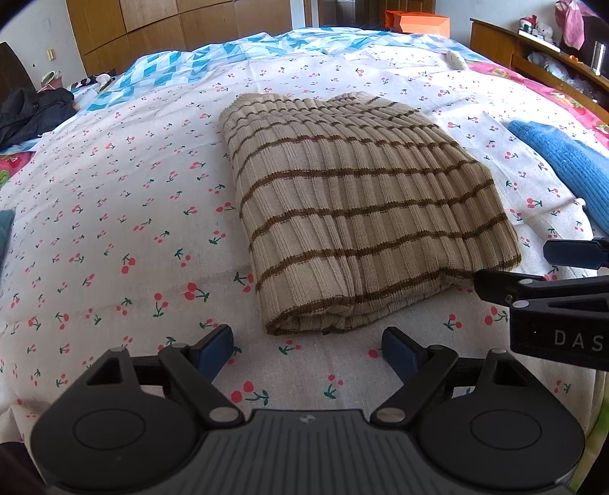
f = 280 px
The estimated distance from pixel (404, 53) to the bed at pixel (113, 213) is 0.695 m.
Seen from the camera, the bed at pixel (113, 213) lies at a depth of 0.236 m.
Looking through the camera, pixel (458, 326) is about 0.150 m away.
Pixel (404, 53) has a depth from the camera of 0.521 m.
